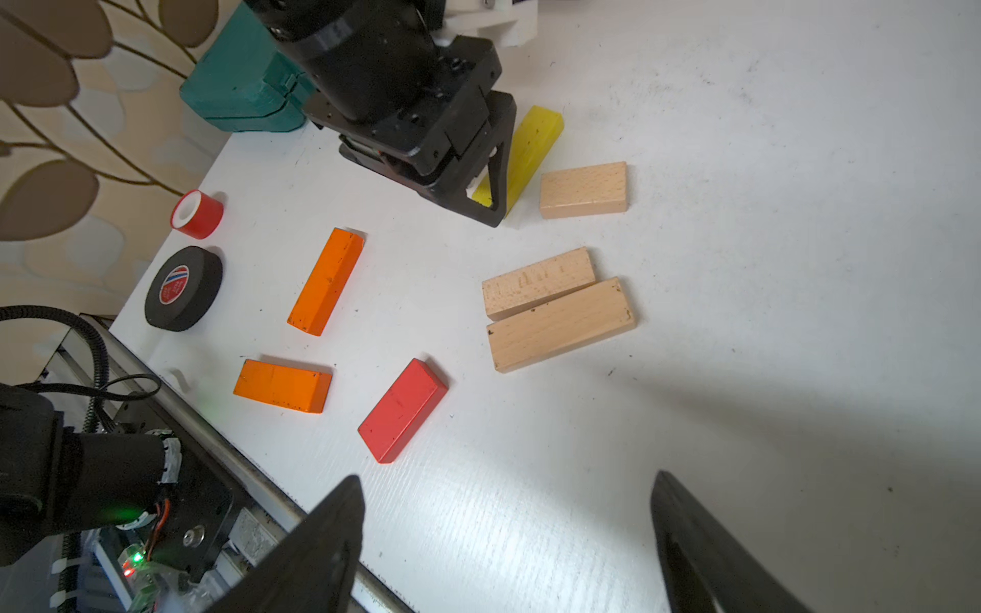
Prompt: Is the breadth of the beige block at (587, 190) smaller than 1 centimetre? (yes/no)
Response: No.

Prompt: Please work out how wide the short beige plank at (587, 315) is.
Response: 3.1 centimetres.

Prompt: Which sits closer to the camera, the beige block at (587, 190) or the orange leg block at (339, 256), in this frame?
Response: The beige block.

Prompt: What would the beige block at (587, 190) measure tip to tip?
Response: 5.8 centimetres.

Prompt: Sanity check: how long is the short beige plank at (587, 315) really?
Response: 9.0 centimetres.

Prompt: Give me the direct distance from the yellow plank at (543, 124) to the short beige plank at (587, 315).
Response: 15.8 centimetres.

